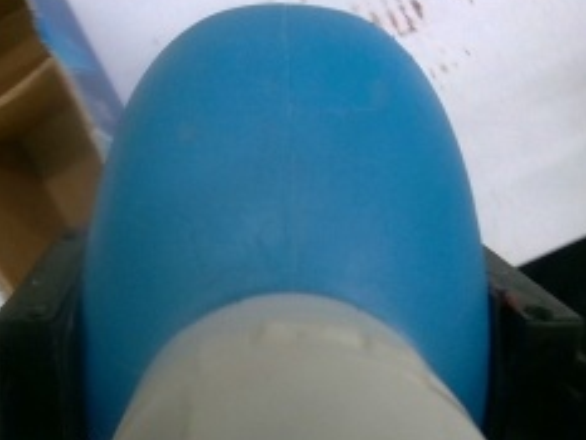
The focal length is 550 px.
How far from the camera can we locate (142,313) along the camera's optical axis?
0.072 m

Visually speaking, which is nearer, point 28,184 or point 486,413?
point 486,413

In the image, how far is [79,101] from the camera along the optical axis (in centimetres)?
29.4

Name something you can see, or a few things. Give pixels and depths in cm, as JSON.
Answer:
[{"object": "cardboard divider", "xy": [3, 111], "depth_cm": 32.9}]

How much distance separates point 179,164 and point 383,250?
0.030 m

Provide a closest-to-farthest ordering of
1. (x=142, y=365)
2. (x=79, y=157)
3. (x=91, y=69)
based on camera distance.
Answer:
(x=142, y=365) < (x=91, y=69) < (x=79, y=157)

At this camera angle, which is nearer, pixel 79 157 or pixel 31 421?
pixel 31 421

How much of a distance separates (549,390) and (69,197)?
44.3 cm

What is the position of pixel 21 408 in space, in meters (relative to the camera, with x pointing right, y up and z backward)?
(-0.038, -0.027, -0.072)

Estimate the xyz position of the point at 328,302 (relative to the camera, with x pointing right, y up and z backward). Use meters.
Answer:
(0.004, -0.010, -0.069)

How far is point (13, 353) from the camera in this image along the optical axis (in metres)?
0.069

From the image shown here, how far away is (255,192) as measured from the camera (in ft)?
0.244

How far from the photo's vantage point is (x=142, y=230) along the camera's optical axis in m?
0.075

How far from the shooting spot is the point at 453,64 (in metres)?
0.495

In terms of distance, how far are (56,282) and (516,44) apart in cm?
50.4

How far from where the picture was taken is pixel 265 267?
0.234 feet

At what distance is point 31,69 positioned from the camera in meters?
0.451
